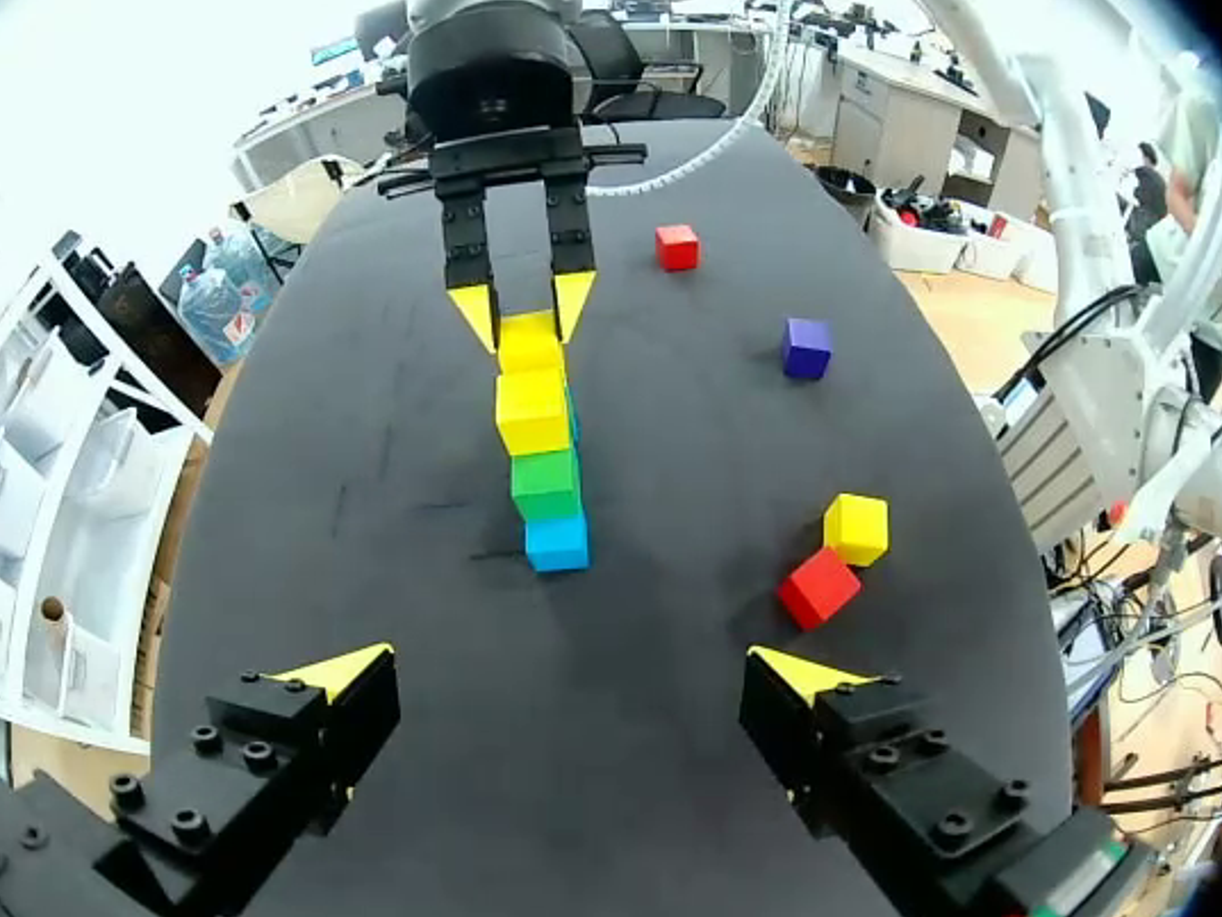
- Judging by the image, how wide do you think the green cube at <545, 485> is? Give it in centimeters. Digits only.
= 3.3
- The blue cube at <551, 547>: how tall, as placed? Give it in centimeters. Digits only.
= 3.4
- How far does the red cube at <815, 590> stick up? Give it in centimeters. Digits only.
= 3.0
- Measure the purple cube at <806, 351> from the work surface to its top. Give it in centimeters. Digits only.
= 3.1
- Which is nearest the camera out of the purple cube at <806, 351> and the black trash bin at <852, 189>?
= purple cube
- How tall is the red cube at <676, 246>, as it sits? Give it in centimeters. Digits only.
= 3.1
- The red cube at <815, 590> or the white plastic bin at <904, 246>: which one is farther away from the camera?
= white plastic bin
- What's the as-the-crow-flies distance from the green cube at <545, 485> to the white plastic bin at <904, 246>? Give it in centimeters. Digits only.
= 196.0
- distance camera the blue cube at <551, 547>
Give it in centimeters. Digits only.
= 24.6
